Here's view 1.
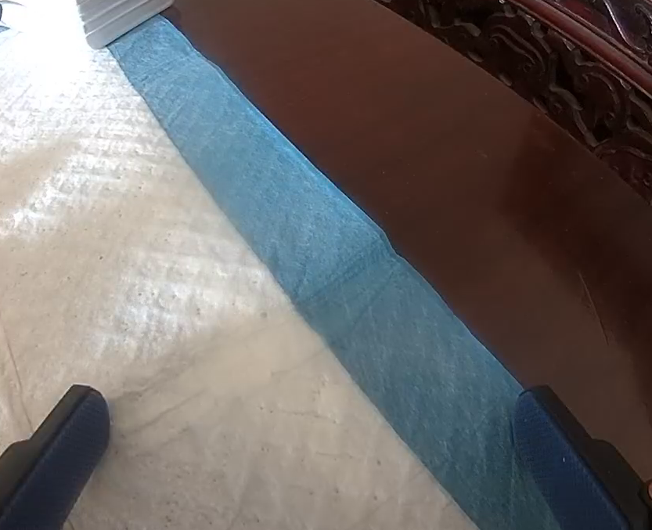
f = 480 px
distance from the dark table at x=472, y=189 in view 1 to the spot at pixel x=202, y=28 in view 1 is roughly 15.3 cm
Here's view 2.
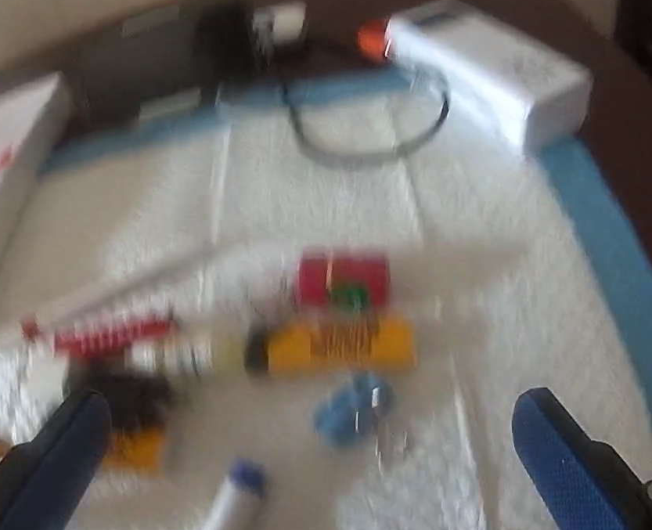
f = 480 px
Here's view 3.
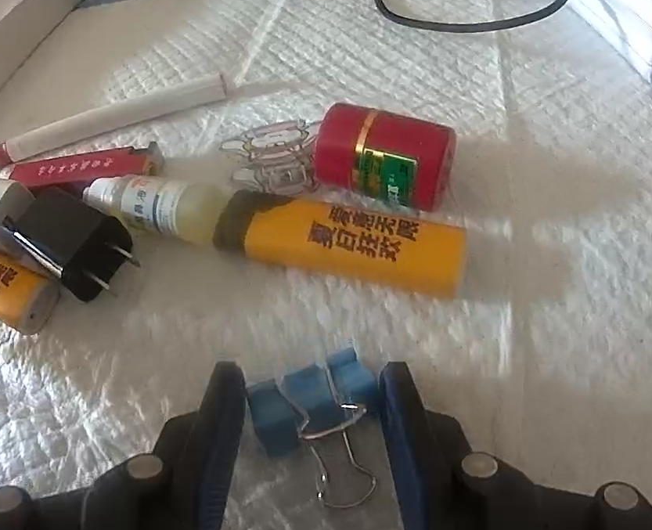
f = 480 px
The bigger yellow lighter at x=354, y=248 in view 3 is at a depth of 13.8 cm.
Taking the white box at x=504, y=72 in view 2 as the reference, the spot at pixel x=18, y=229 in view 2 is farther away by 6.6 cm.
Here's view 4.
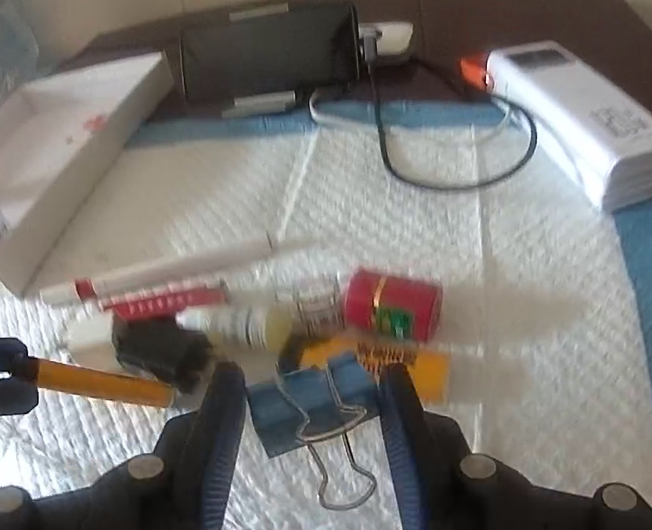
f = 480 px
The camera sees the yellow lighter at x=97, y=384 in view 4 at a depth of 19.1 cm.
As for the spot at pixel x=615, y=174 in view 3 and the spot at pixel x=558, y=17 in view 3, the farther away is the spot at pixel x=558, y=17 in view 3.
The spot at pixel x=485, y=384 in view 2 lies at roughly 19.7 cm from the camera.
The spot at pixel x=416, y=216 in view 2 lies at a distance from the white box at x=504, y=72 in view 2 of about 10.8 cm.
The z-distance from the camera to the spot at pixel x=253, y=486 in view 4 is 18.9 cm.
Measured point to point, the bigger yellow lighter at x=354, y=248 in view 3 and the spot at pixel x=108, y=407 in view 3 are 8.9 cm apart.
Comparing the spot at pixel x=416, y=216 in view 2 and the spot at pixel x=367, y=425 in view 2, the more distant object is the spot at pixel x=416, y=216 in view 2.
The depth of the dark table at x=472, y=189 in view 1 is 15.5 cm.
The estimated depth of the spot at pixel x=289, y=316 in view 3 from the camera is 14.3 cm.
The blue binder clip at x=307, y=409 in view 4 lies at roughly 11.2 cm from the camera.
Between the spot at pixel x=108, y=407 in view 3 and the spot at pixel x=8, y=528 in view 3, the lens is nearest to the spot at pixel x=8, y=528 in view 3.
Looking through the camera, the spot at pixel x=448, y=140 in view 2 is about 29.5 cm away.
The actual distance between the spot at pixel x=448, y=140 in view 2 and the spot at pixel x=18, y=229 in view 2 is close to 33.0 cm.
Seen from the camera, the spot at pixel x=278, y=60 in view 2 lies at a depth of 39.4 cm.
